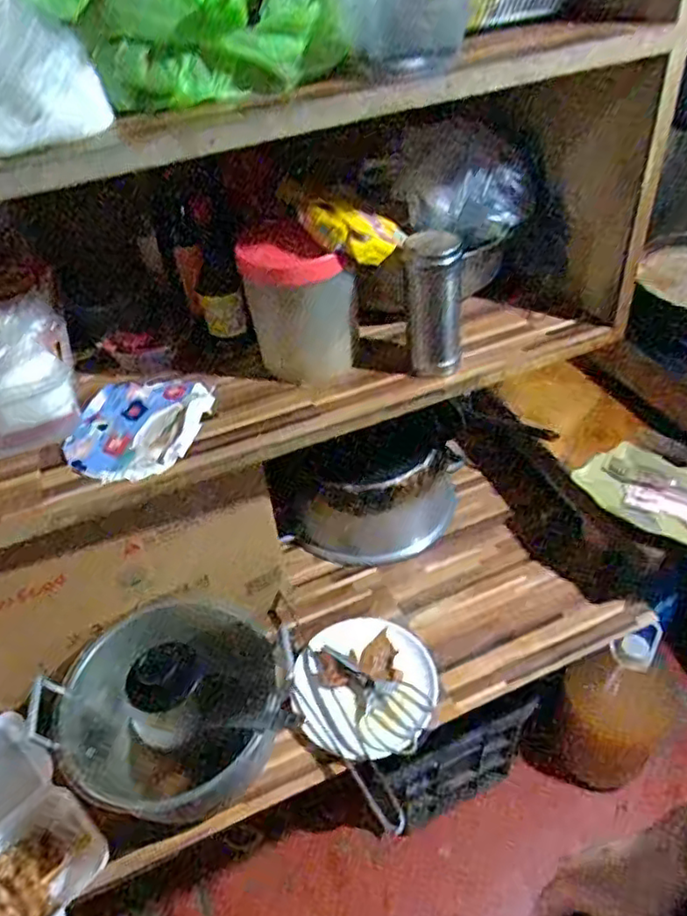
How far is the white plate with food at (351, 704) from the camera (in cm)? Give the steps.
Edges: (291, 689), (440, 689)
Actual size ≈ 20.8 cm
Apparent size = 440 - 291 = 149 px
Focal length ≈ 640 px
Depth = focal length · actual size / apparent size = 640 · 20.8 / 149 = 89.3 cm
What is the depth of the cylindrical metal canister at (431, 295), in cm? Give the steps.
Edges: (431, 230), (431, 377)
Actual size ≈ 16.4 cm
Apparent size = 377 - 230 = 147 px
Depth = focal length · actual size / apparent size = 640 · 16.4 / 147 = 71.4 cm
